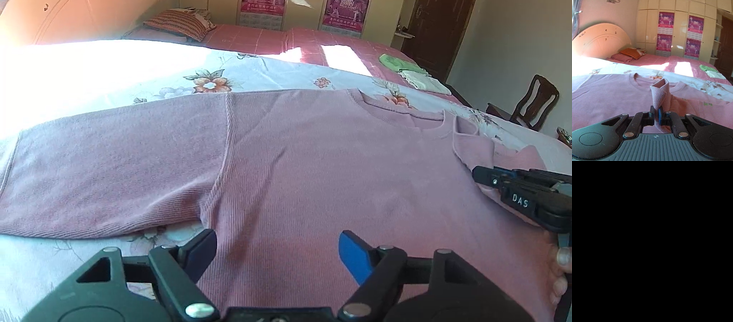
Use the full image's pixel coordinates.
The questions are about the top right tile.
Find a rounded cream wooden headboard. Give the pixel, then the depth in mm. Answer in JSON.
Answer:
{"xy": [599, 38], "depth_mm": 1103}

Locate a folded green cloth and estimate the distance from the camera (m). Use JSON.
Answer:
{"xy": [705, 67], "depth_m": 1.238}

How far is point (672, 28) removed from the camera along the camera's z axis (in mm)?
2009

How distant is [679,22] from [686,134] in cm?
243.5

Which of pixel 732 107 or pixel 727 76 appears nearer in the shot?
pixel 732 107

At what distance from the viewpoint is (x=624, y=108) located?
0.195m

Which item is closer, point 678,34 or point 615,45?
point 615,45

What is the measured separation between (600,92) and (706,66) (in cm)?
161.9

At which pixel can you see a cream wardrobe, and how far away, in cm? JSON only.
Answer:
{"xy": [681, 30], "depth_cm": 197.9}

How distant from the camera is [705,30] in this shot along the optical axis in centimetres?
178.5

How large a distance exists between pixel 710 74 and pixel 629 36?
6.134ft

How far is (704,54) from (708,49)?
0.668 feet

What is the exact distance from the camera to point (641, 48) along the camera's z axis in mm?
2409

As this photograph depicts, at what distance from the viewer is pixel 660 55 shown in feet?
7.846

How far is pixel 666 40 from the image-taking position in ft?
7.163

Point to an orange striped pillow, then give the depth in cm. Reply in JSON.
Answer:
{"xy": [631, 52], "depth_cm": 160.6}

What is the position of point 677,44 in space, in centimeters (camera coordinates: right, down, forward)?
(62.9, -93.1, 215.3)

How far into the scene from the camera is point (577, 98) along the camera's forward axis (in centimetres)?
19.9

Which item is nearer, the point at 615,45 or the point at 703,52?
the point at 615,45

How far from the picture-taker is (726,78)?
7.609ft

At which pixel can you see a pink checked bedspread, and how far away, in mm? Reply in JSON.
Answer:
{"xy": [656, 60], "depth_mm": 1553}

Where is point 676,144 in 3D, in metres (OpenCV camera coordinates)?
(0.015, 0.039, 0.046)

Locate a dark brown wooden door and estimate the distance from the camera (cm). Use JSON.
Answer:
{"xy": [729, 45], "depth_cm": 201.8}
